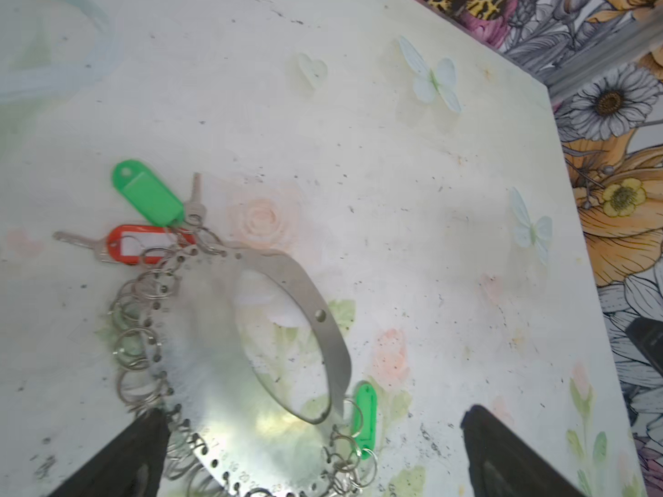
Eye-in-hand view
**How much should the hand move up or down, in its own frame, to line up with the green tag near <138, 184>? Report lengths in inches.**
1.4 in up.

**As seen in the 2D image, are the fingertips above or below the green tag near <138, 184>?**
Below.

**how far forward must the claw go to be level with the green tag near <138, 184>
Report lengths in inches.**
5.1 in.

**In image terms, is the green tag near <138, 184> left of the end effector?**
Yep.

